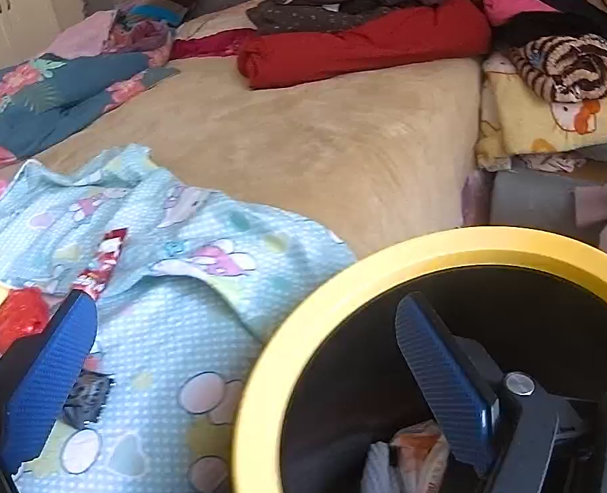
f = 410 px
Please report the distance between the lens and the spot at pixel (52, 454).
0.219 metres
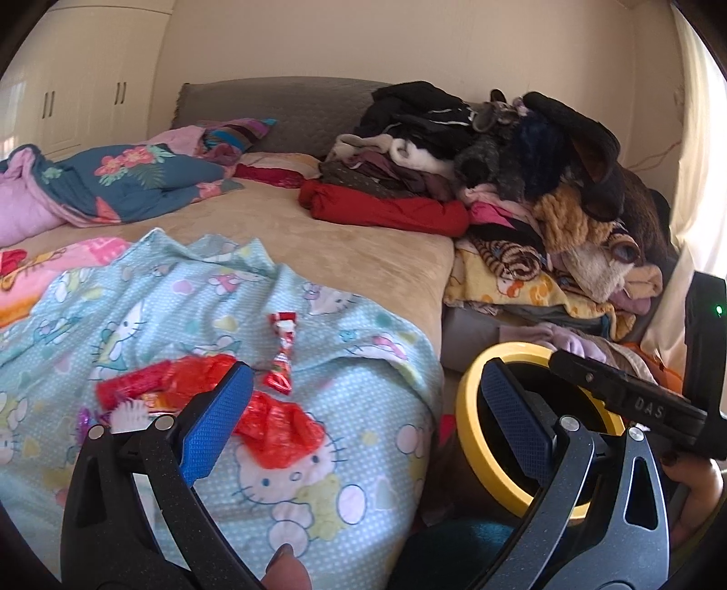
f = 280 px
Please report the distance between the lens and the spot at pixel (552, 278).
0.794 metres
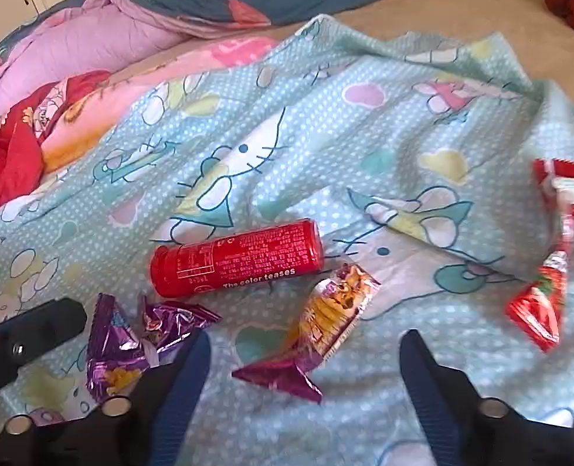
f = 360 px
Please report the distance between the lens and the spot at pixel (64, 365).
0.192 metres
